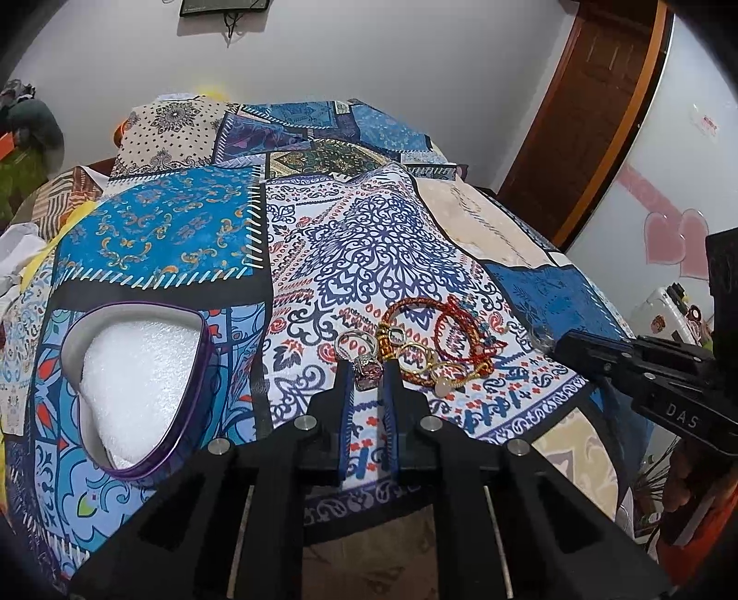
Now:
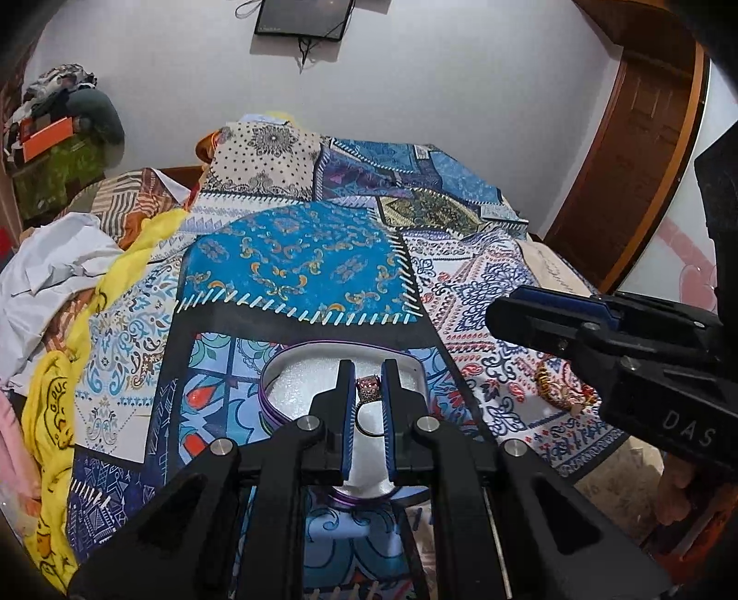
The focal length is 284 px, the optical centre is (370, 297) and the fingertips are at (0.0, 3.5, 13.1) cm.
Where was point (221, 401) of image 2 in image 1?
[59, 372]
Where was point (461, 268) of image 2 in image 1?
[326, 210]
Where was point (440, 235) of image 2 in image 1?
[315, 178]
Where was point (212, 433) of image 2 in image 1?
[52, 401]
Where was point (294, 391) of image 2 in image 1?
[102, 356]
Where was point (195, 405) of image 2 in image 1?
[43, 377]
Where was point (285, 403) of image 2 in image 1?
[92, 368]
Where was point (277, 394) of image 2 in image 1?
[87, 360]
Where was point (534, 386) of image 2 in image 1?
[373, 349]
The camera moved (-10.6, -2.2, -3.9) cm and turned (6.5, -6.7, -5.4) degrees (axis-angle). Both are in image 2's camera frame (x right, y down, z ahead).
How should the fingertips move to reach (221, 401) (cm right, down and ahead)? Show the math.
Match in image 1: (59, 372)
Lens distortion: too large to triangulate
Estimated depth ≈ 14.9 cm
Right of the camera ≈ -9.2 cm
Down from the camera ≈ 6.4 cm
From the fingertips = (right, down, depth) - fingertips = (-9.2, 6.4, 14.9) - (0.0, 3.5, 13.1) = (-9.2, 2.9, 1.8) cm
Would the fingertips close on that exact spot? no
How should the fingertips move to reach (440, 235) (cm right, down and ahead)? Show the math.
Match in image 1: (315, 178)
Lens distortion: too large to triangulate
Estimated depth ≈ 35.0 cm
Right of the camera ≈ 9.0 cm
Down from the camera ≈ -8.0 cm
From the fingertips = (right, down, depth) - fingertips = (9.0, -8.0, 35.0) - (0.0, 3.5, 13.1) = (9.0, -11.5, 21.9) cm
Would the fingertips close on that exact spot? no
